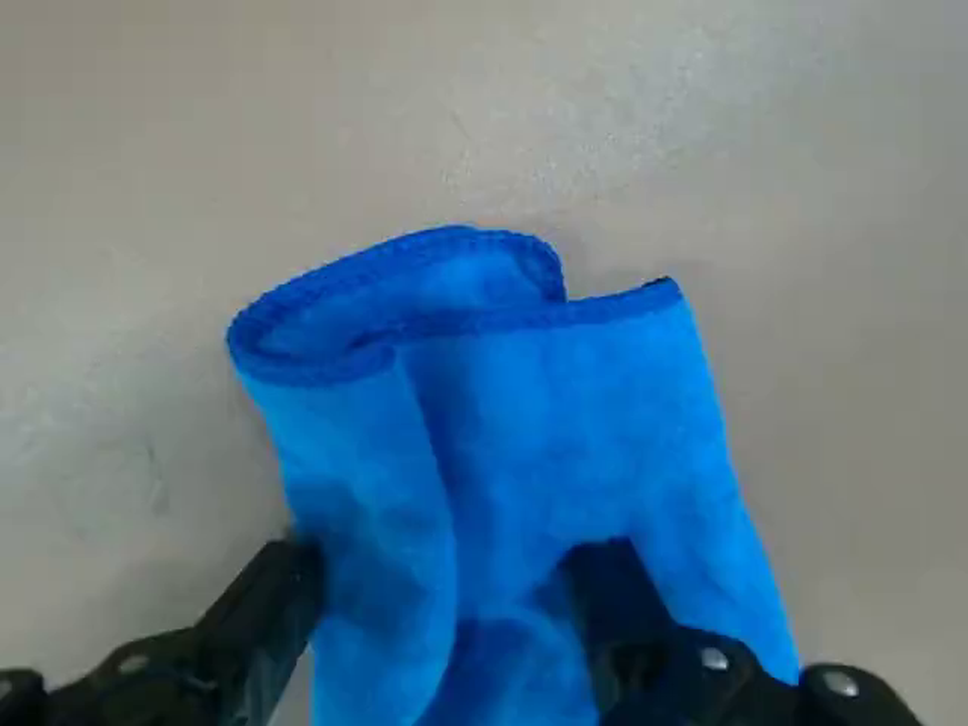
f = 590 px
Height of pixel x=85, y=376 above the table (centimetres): 0.0
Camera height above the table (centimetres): 15.1
